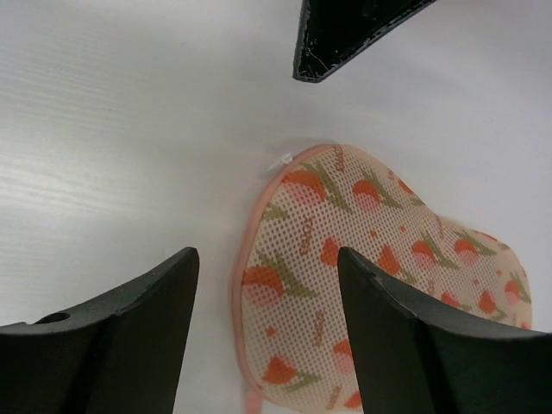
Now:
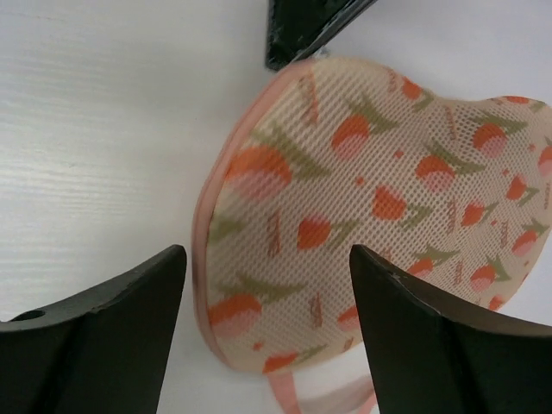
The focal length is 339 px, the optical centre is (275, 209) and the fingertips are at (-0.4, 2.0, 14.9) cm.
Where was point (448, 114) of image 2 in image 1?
[438, 220]
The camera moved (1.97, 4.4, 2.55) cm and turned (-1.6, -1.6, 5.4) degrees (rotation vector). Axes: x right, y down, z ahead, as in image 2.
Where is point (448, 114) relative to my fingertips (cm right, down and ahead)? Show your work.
Match in image 1: (438, 220)
Lens distortion: small
Without the rotation = (438, 220) rotated by (1.6, 1.6, -5.4) degrees = (450, 195)
Parallax in y = 195 - 114 = 81 px
Pixels from centre = 195 - 209 = -14 px
Depth = (focal length × move down - pixels from centre × move ahead) / parallax = (339 × 4.4 - (-14) × 2.55) / 81 = (1491.6 - (-35.7)) / 81 = 1527.3 / 81 = 18.9 cm
Right of the camera = (x - centre x) × depth / focal length = (448 - 275) × 18.9 / 339 = 9.6 cm
Down from the camera = (y - centre y) × depth / focal length = (114 - 209) × 18.9 / 339 = -5.3 cm
From the fingertips = (right, down, depth) - fingertips = (9.6, -5.3, 18.9) - (-0.4, 2.0, 14.9) = (10.0, -7.3, 4.0) cm
Is that point where the fingertips would close? no
